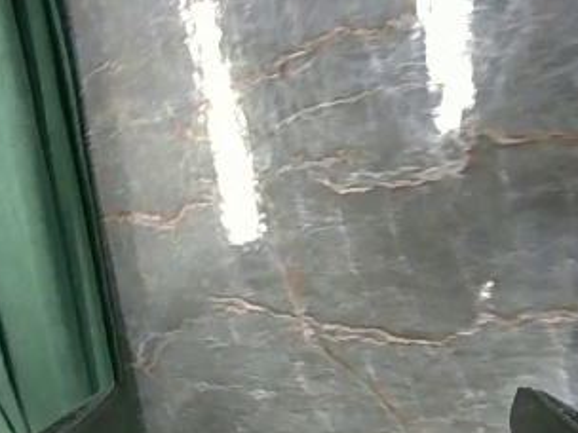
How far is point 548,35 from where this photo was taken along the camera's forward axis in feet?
0.45

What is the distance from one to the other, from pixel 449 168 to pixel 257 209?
0.05 meters

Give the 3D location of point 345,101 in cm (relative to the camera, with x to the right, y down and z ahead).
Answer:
(1.2, -2.5, 16.6)

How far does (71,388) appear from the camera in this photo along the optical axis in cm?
24.7

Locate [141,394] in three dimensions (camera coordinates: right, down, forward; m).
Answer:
(-0.049, 0.059, 0.243)

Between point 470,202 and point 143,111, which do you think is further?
point 143,111

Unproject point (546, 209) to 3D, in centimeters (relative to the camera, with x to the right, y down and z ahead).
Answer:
(5.2, -0.1, 14.9)

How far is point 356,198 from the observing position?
0.566 ft

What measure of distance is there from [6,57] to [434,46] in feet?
0.36

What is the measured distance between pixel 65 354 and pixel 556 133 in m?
0.17

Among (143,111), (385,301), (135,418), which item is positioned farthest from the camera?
(135,418)

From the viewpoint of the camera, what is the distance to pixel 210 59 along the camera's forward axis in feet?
0.59

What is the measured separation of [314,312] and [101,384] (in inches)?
3.49

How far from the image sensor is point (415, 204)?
165mm

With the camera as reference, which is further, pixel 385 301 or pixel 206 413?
pixel 206 413

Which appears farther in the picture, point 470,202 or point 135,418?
point 135,418

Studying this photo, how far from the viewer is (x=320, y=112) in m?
0.17

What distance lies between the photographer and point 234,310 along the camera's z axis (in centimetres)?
20.7

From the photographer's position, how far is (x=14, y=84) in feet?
0.66

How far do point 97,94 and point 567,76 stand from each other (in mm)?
122

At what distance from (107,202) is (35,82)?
0.122 ft

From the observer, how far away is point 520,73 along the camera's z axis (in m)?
0.14

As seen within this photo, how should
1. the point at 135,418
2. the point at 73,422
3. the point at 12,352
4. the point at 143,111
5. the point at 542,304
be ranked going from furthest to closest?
1. the point at 12,352
2. the point at 135,418
3. the point at 143,111
4. the point at 542,304
5. the point at 73,422
